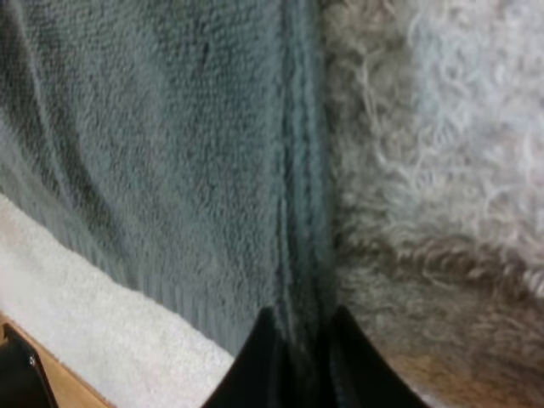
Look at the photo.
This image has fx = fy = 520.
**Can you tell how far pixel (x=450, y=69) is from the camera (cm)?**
approximately 8.2 cm

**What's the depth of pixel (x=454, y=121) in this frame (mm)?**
approximately 85 mm

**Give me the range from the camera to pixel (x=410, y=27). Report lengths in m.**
approximately 0.083 m

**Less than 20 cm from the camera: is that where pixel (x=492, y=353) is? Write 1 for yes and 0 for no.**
1

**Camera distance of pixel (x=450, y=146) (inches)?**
approximately 3.4 in

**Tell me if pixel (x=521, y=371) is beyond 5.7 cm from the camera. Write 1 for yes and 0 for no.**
1

